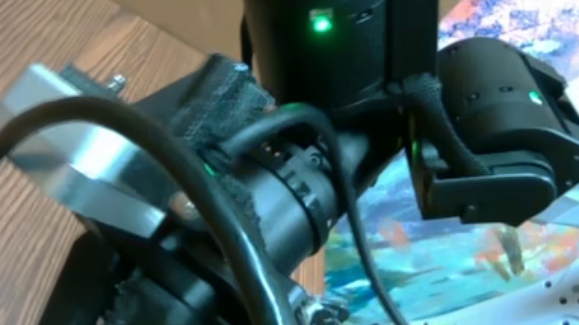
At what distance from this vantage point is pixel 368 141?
0.212m

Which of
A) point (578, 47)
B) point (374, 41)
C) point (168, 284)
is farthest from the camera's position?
point (578, 47)

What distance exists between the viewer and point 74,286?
0.164 meters

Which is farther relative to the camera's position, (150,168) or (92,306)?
(92,306)

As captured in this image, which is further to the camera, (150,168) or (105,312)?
(105,312)

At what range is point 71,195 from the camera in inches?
4.72

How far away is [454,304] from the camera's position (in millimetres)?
1372

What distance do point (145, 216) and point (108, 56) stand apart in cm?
66.2

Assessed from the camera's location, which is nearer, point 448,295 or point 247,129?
point 247,129

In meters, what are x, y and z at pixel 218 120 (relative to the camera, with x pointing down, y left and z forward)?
(-0.014, 0.022, 0.158)

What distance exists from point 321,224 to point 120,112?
10.7 cm

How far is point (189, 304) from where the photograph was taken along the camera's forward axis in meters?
0.154

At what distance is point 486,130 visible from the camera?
0.198 metres

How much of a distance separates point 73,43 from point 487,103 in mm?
646

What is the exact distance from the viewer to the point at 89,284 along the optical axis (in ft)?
0.532

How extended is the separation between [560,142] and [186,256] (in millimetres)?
156

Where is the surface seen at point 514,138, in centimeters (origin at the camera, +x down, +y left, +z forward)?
(-1.0, -9.2, 19.7)

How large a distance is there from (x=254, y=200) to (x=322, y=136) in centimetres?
3.7

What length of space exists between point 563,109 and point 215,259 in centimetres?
17.9

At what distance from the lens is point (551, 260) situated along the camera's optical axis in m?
1.208

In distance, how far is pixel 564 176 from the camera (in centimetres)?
21.5

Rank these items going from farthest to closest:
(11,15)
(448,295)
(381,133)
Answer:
(448,295)
(11,15)
(381,133)

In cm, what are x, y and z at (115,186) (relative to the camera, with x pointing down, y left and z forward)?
(0.6, 4.2, 11.9)
